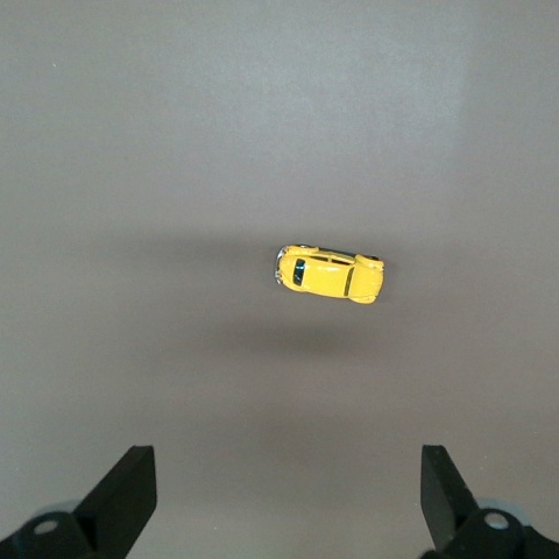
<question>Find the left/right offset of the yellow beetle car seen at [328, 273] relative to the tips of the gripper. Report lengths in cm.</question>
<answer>right: 2.0 centimetres</answer>
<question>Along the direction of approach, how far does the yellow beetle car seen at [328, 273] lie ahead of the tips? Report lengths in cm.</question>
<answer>around 27.9 centimetres</answer>
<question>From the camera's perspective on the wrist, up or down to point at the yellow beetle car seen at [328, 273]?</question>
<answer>up</answer>
